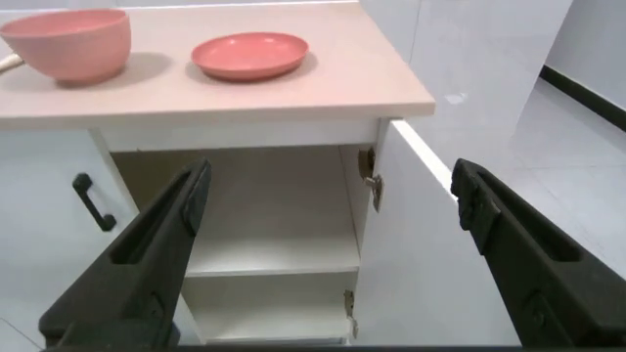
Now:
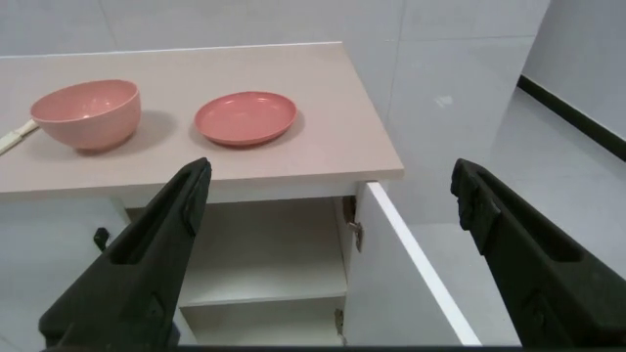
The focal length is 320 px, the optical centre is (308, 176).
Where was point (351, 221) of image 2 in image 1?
[369, 176]
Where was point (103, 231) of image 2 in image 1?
[84, 177]
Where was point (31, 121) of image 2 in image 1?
[11, 55]
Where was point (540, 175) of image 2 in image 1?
[562, 163]
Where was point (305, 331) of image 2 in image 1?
[311, 314]
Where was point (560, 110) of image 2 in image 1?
[584, 99]
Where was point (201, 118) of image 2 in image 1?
[198, 54]
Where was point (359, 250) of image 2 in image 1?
[377, 210]
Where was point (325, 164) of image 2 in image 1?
[341, 98]
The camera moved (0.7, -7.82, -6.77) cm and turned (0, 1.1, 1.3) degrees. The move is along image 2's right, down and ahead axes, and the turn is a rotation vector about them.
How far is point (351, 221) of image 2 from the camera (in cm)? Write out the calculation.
Match in image 1: (369, 176)
Lens distortion: small
Without the rotation = (369, 176) rotated by (0, -1.1, -1.3) degrees = (363, 175)
Parallax in y = 175 - 221 = -46 px
Pixels from centre = 175 - 176 = -1 px
Depth = (focal length · move down - pixels from centre · move ahead) / parallax = (320 · (-7.82) - (-1) · (-6.77)) / (-46) = (-2502.4 - 6.77) / (-46) = -2509.17 / (-46) = 54.5 cm
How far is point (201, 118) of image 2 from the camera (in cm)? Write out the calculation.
Match in image 1: (198, 54)
Lens distortion: small
Without the rotation = (198, 54) rotated by (0, -1.1, -1.3) degrees = (188, 56)
Parallax in y = 56 - 118 = -62 px
Pixels from centre = 56 - 176 = -120 px
Depth = (focal length · move down - pixels from centre · move ahead) / parallax = (320 · (-7.82) - (-120) · (-6.77)) / (-62) = (-2502.4 - 812.4) / (-62) = -3314.8 / (-62) = 53.5 cm
